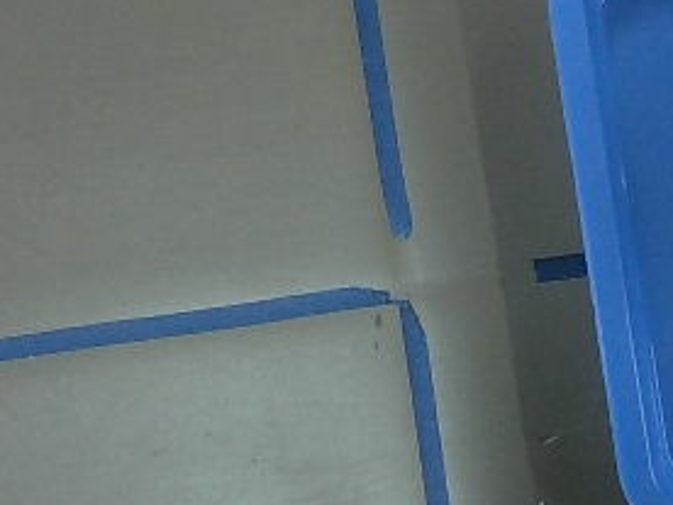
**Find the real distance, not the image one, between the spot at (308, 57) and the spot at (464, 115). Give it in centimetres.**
7.3

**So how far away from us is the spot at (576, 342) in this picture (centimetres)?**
48.6

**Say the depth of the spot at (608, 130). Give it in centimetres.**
47.8

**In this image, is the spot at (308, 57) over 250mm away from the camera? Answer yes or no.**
yes

